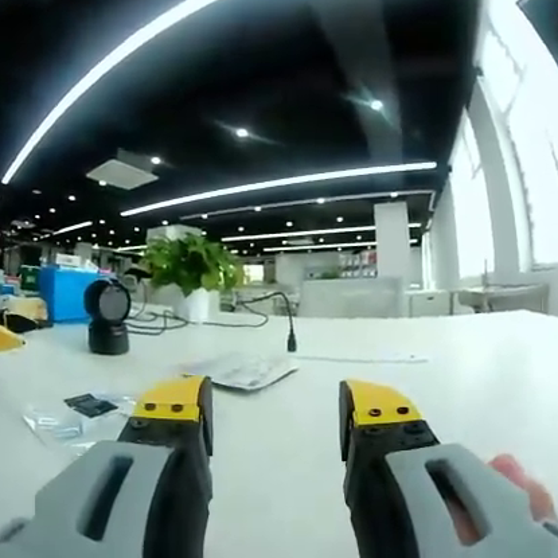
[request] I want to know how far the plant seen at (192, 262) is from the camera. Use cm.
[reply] 92 cm from the camera.
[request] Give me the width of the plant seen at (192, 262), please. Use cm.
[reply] About 19 cm across.
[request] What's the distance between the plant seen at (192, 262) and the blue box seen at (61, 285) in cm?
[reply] About 45 cm apart.
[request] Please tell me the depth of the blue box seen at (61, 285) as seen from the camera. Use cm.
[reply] 58 cm or so.
